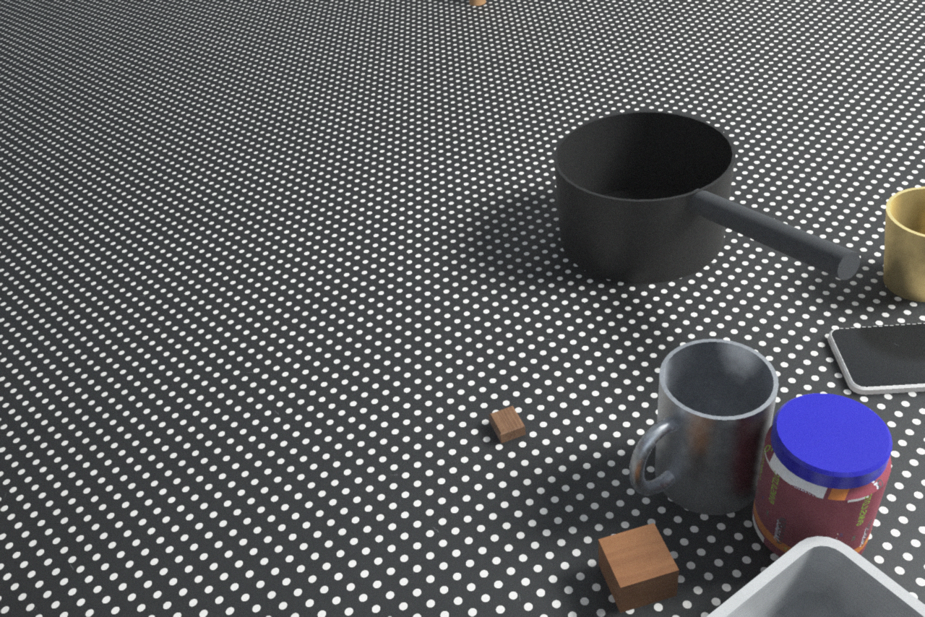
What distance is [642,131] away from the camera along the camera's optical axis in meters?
0.875

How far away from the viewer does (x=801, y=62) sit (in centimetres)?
111.3

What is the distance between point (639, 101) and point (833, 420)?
2.149 ft

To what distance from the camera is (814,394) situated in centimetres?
53.8

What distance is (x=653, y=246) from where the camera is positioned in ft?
2.523

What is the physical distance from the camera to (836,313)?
73.7 cm

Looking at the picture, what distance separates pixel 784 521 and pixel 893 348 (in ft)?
0.775

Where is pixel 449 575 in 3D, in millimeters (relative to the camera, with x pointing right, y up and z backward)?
(-9, -186, -581)

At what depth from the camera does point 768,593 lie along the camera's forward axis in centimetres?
50.3

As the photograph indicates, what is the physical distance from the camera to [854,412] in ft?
1.717

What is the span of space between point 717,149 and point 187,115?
0.764 meters

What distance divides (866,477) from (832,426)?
0.037m

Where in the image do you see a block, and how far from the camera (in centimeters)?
(637, 567), 53.6 centimeters

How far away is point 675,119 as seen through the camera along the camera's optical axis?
33.61 inches

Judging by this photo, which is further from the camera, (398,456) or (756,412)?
(398,456)

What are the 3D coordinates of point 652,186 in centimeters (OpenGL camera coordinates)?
(20.8, 13.3, -91.2)

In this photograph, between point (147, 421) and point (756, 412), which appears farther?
point (147, 421)

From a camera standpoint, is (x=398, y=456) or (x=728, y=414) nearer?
(x=728, y=414)

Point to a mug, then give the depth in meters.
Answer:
(705, 444), 0.550 meters
